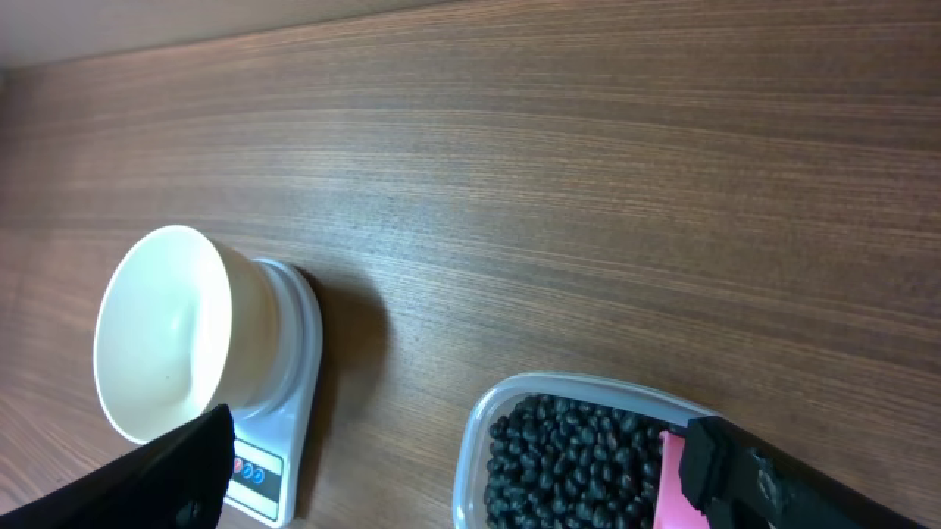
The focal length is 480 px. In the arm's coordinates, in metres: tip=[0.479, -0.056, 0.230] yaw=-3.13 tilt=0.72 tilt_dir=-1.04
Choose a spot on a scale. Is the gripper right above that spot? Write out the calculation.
Scale: pixel (272, 419)
Where the gripper would land: (596, 386)
Gap right in the picture ≈ -0.275 m
Gap up in the picture ≈ -0.041 m
Picture right, in the arm's axes = (cos(yaw), sin(yaw)) = (cos(-3.13), sin(-3.13)) = (-1.000, -0.012)
Picture up, in the arm's axes = (-sin(yaw), cos(yaw)) = (0.012, -1.000)
Move = gap right × picture right + gap up × picture up = -0.275 × (-1.000, -0.012) + (-0.041) × (0.012, -1.000) = (0.275, 0.044) m
New position = tip + move = (0.479, -0.056) + (0.275, 0.044) = (0.754, -0.012) m
Distance to move = √(0.275² + 0.044²) = 0.278 m
Lined up (within 0.02 m)? 0.278 ≥ 0.02, so no
